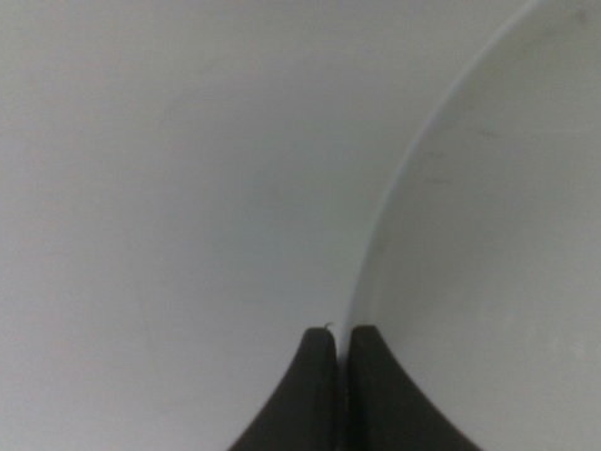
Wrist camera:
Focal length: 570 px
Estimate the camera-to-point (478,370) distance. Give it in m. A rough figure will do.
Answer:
0.14m
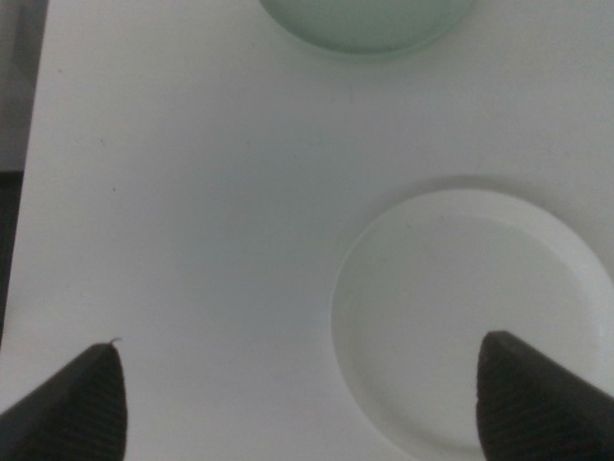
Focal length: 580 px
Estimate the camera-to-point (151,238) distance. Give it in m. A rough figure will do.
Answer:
0.40m
